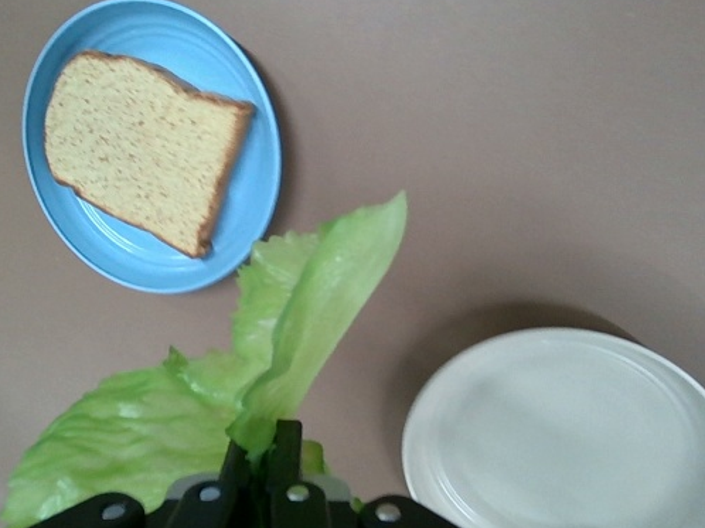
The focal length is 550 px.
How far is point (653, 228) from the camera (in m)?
0.316
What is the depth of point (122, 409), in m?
0.156
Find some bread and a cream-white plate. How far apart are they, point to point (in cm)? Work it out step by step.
Bread: pixel (143, 143), depth ~ 37.1 cm
Cream-white plate: pixel (565, 445), depth ~ 36.2 cm
Gap across the image ~ 34.8 cm
Depth gap = 37.1 - 36.2 = 0.9 cm
Distance = sqrt(gap across the image**2 + depth gap**2) = sqrt(34.8**2 + 0.9**2) = 34.8 cm
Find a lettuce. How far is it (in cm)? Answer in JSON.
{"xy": [153, 426], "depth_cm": 15.2}
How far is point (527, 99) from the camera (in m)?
0.317
